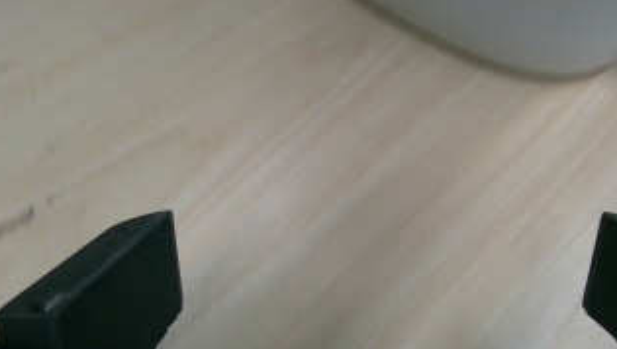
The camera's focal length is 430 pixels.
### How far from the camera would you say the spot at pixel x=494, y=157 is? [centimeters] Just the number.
15.9

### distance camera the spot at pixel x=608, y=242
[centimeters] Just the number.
8.2

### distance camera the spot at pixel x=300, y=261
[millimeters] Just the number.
143

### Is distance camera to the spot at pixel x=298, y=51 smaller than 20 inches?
yes

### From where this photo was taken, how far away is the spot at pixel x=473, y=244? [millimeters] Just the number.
141

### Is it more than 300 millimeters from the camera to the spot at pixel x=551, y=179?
no

